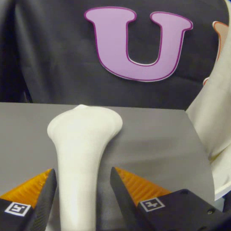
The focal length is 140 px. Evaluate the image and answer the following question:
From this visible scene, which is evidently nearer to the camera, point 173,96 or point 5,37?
point 5,37

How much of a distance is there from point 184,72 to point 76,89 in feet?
1.393

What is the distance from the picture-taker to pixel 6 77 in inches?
12.52

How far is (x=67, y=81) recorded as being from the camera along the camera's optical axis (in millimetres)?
490

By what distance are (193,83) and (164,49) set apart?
0.193 metres

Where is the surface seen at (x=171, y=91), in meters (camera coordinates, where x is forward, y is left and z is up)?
(0.516, -0.226, 0.105)

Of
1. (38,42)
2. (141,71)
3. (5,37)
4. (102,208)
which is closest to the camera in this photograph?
(102,208)

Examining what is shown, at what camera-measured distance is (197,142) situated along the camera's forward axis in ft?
0.743

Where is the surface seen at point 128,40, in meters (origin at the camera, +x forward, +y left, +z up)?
(0.392, -0.058, 0.274)

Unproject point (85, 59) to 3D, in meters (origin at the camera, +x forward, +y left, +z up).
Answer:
(0.439, 0.094, 0.222)

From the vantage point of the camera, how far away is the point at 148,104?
574mm

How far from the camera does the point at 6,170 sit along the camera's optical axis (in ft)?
0.472

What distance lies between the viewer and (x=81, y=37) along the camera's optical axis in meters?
0.374

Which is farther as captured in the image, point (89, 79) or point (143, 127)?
point (89, 79)

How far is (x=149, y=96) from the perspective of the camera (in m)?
0.546

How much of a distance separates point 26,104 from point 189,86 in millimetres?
555

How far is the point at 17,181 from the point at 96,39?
0.469 meters

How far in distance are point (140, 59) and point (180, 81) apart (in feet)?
0.594

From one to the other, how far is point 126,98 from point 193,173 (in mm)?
433

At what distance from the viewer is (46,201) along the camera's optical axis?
83 mm

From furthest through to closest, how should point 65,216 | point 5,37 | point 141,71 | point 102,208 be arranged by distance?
point 141,71 > point 5,37 > point 102,208 > point 65,216

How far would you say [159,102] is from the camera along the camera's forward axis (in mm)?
561
